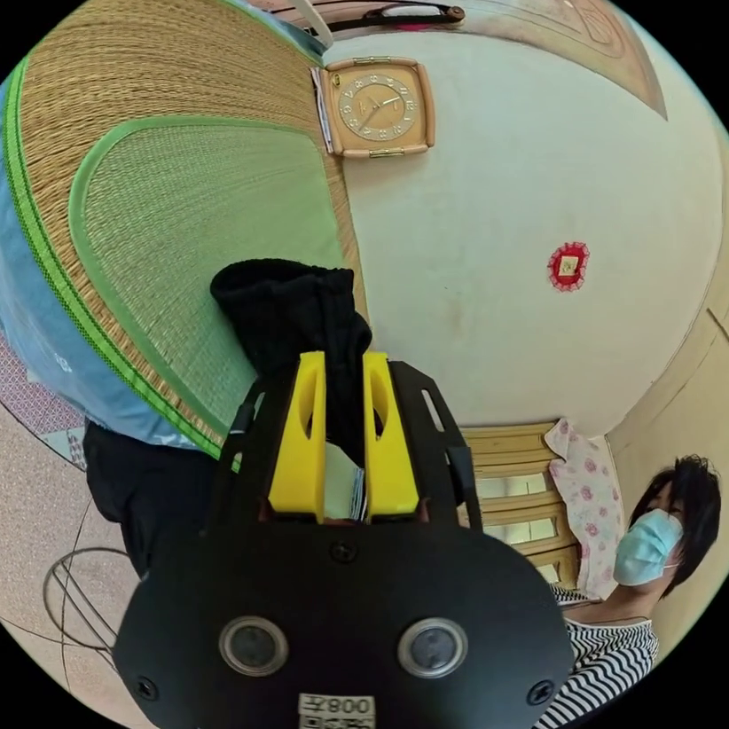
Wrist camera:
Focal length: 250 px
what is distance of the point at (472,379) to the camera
Roughly 1.636 m.
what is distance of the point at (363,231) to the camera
Roughly 1.043 m.
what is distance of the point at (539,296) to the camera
Roughly 1.126 m.
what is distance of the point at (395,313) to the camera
Roughly 1.345 m.
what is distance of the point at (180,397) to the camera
Roughly 0.218 m.
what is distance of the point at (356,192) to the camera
Roughly 0.914 m.
